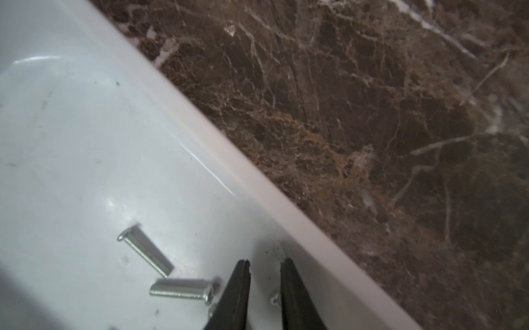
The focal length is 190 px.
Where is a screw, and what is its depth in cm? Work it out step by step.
Pixel: (175, 288)
Edges: (154, 283), (213, 294)
Span in the image = √((213 − 154)² + (294 − 283)²) = 60 px
Real span ≈ 3.3 cm
Distance = focal length × real span ÷ span in the image = 190 × 3.3 ÷ 60 = 10.4 cm
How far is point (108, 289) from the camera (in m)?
0.101
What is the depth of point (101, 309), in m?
0.101
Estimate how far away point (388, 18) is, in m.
0.120
